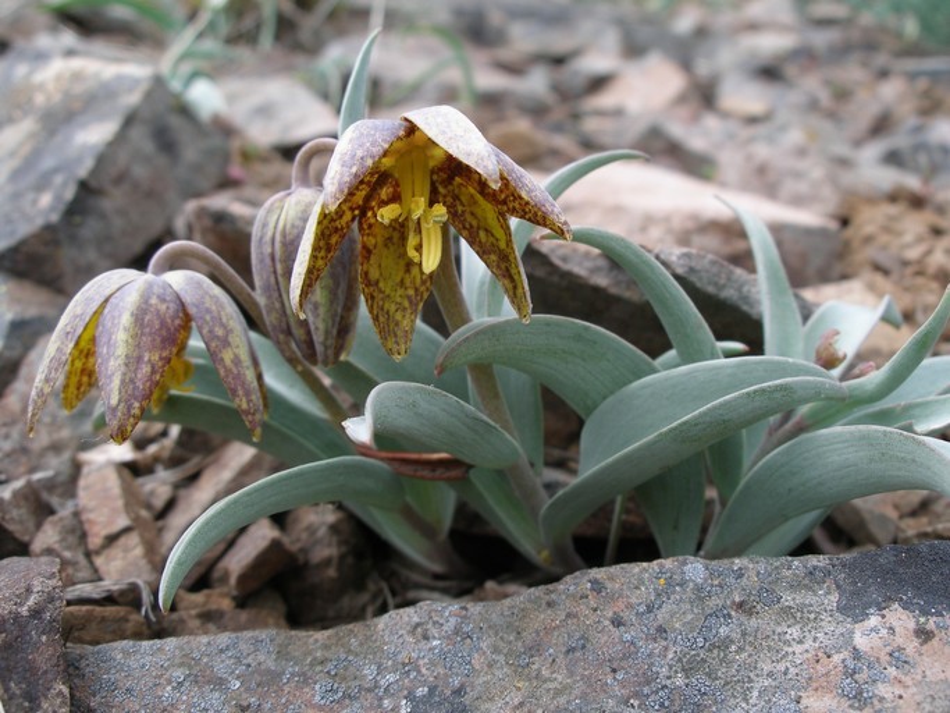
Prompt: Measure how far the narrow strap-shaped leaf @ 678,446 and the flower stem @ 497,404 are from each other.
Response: 1.6 in

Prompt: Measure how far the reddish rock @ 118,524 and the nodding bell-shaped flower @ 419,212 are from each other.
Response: 5.0 in

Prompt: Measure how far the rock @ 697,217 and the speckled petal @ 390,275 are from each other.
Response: 8.1 in

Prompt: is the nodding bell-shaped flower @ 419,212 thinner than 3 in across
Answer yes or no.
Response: Yes

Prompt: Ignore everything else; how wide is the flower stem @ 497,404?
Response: 0.2 in

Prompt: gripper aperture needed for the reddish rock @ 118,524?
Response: 0.6 in

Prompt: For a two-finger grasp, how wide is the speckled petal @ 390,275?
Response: 0.5 in

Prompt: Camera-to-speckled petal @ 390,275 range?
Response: 10.5 in

